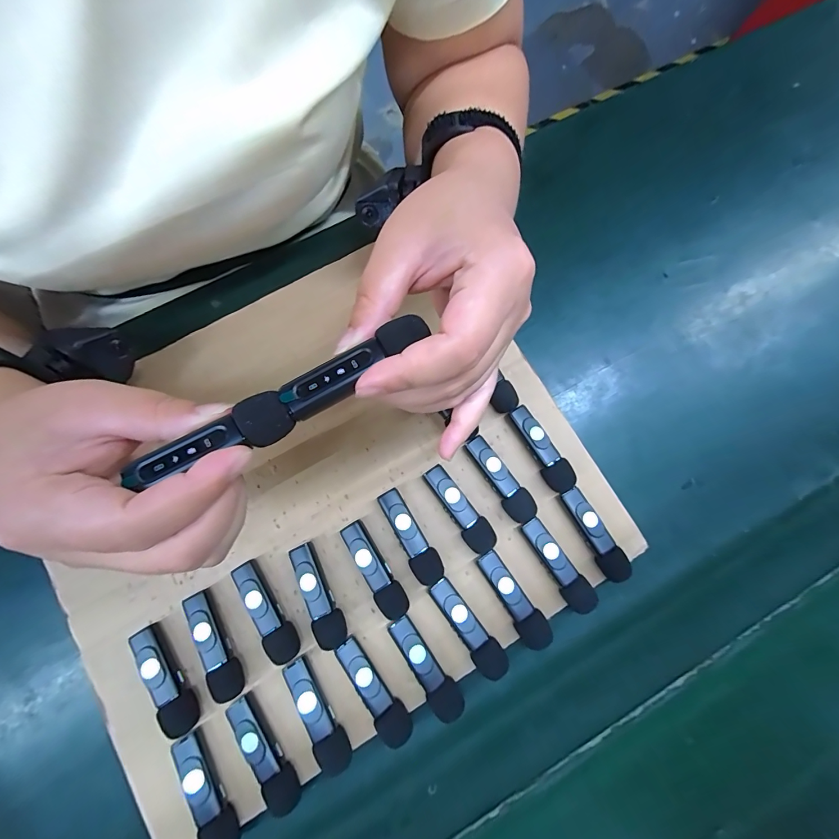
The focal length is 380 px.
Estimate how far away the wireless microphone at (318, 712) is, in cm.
23.1
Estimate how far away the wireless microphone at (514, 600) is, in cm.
24.9
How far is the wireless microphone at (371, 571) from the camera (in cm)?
25.0
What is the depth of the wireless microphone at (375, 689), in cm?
23.6
